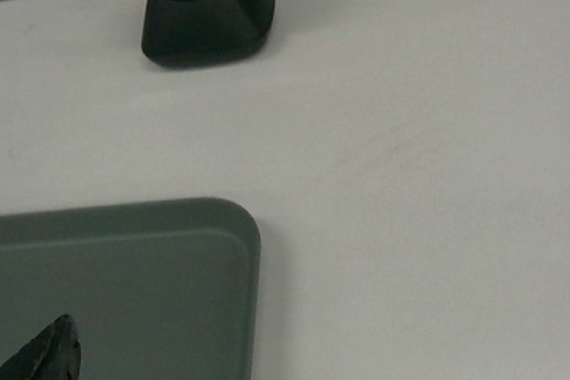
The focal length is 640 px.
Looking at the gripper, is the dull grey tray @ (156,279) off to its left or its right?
left

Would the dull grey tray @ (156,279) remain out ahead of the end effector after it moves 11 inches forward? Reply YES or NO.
NO.

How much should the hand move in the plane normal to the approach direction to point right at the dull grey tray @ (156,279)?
2.8 inches left, 4.9 inches down.

